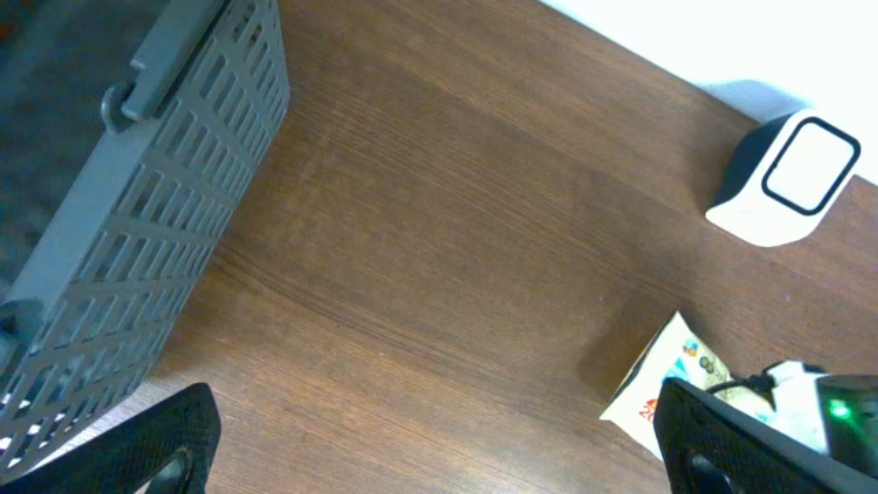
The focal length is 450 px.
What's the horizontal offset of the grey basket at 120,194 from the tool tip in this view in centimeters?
15.1 to the left

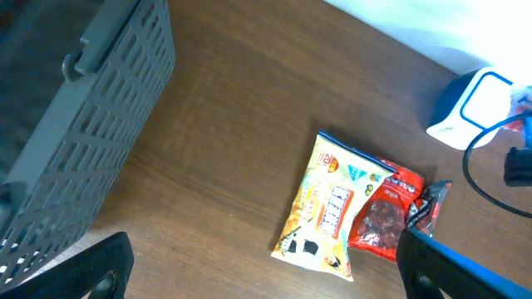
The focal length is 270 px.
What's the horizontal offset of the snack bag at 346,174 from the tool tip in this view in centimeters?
12.6 to the right

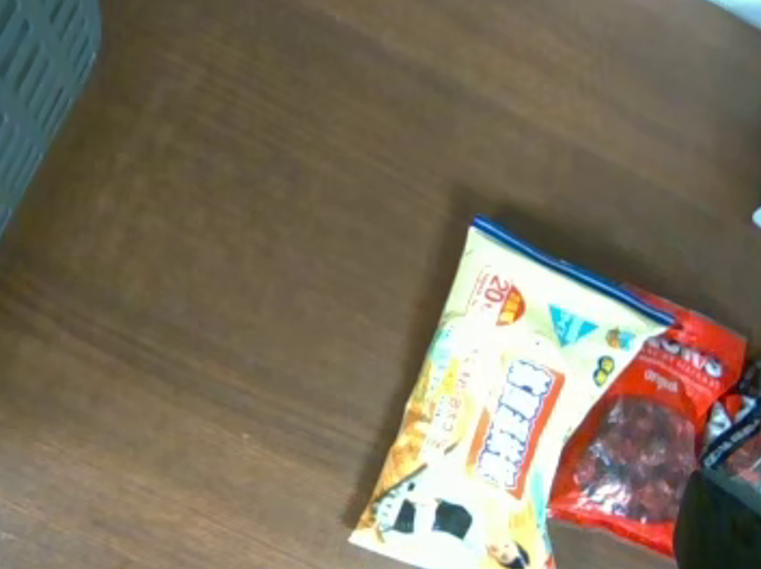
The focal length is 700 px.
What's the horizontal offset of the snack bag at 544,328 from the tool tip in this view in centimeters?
12.6 to the right

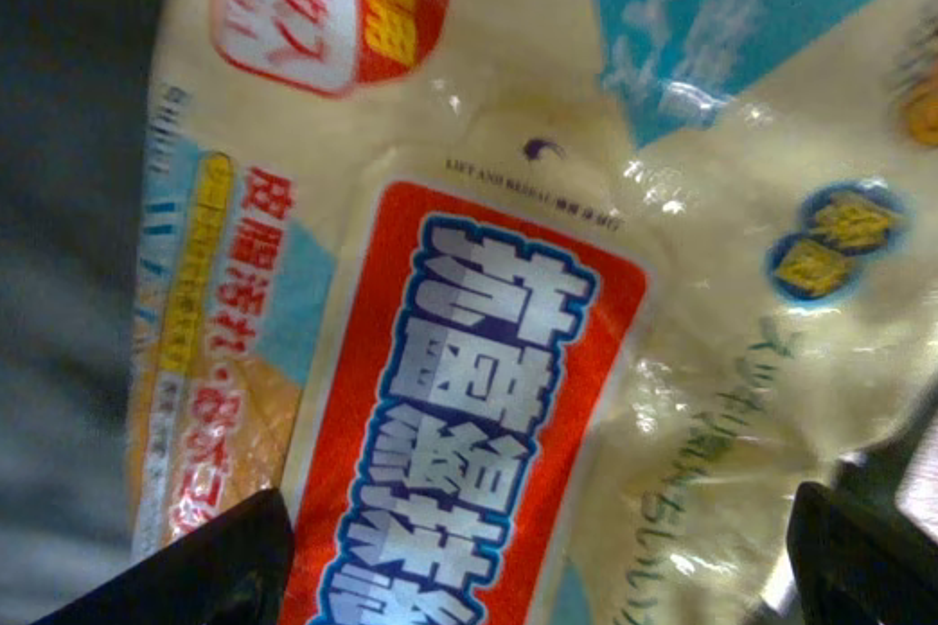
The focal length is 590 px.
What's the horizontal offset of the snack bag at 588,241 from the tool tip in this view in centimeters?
0.8 to the right

